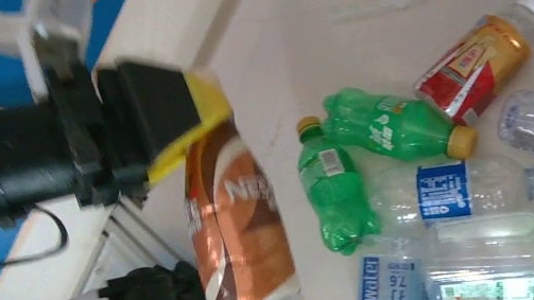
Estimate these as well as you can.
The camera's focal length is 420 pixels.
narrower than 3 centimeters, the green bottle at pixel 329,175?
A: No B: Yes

A

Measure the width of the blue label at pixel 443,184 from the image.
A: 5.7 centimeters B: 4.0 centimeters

B

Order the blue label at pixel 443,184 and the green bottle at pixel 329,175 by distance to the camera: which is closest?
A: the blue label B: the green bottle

A

